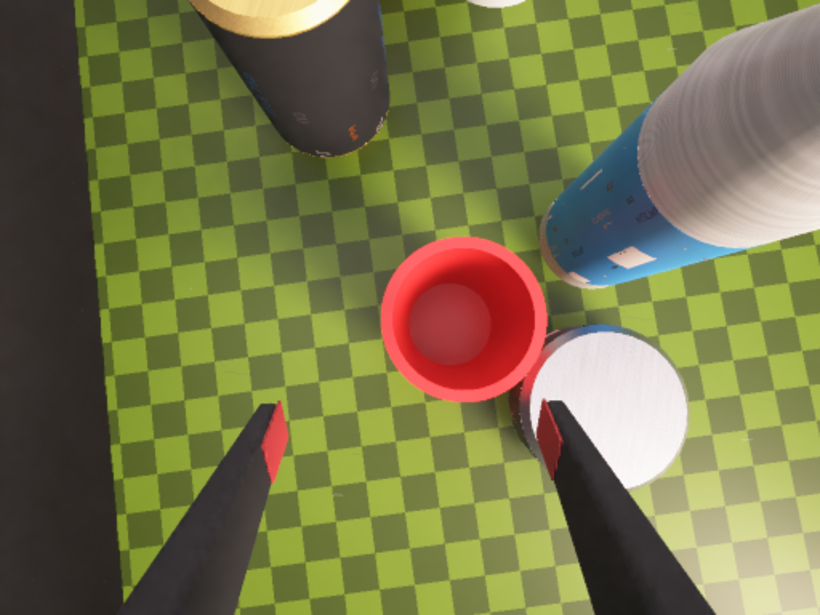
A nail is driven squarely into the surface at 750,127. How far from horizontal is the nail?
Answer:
~25 deg.
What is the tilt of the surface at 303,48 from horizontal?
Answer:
~90 deg.
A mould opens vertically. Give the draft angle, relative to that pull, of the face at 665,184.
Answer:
~0 deg.
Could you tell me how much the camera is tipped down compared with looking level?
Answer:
~86 deg.
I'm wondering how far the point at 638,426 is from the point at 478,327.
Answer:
~94mm.
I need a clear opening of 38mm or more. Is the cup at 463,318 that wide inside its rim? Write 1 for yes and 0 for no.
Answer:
1
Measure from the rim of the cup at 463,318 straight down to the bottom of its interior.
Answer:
~71mm.
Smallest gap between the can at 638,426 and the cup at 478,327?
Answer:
~13mm.
